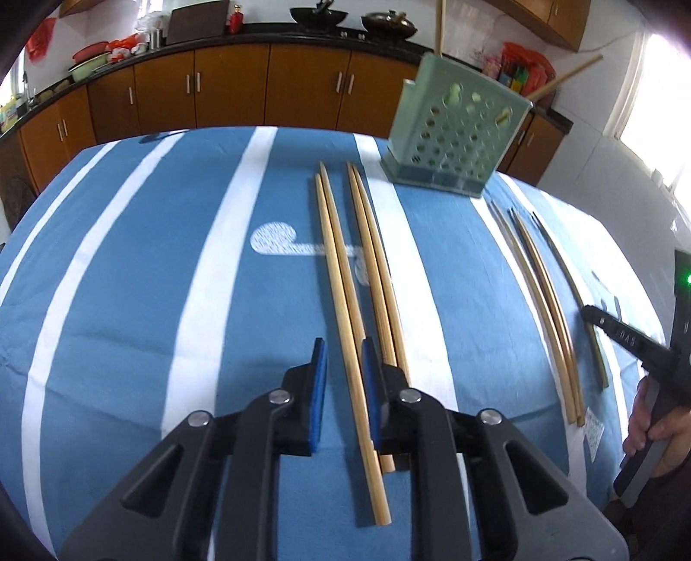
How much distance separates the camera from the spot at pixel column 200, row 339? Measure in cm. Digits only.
12.6
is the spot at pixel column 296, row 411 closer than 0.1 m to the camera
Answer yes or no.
yes
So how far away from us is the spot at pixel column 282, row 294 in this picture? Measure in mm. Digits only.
154
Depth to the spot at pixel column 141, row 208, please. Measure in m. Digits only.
0.175
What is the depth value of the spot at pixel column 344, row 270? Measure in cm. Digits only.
16.8
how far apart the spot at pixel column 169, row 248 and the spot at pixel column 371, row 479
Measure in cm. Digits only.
18.7
